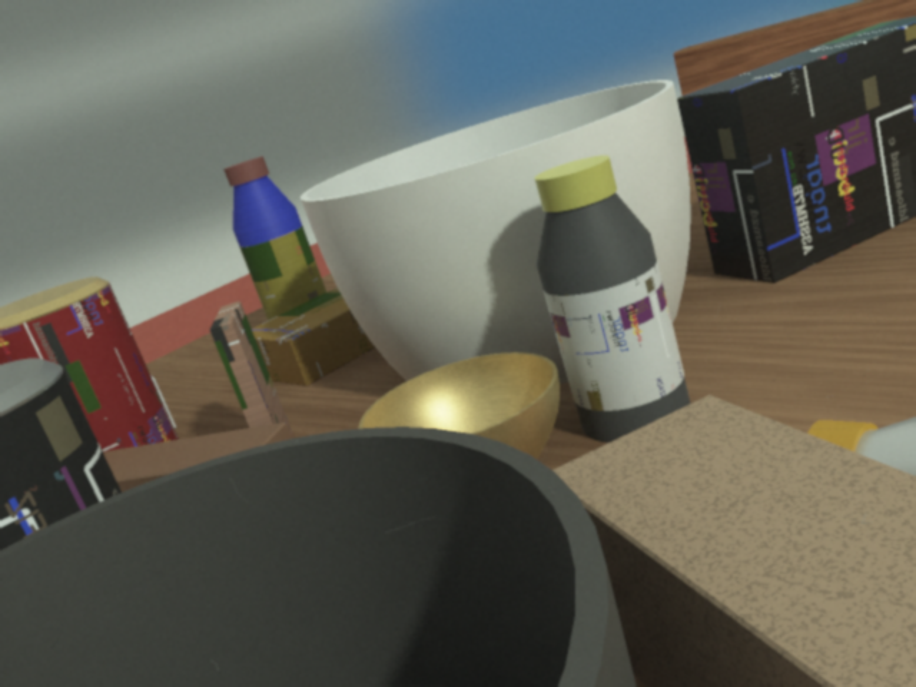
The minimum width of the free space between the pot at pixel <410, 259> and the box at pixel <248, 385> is 5 cm.
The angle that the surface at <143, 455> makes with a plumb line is 90°.
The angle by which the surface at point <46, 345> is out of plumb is 0°.
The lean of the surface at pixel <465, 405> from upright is 31°.
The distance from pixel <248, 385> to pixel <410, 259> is 10 cm.
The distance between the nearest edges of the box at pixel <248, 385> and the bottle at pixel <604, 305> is 15 cm.
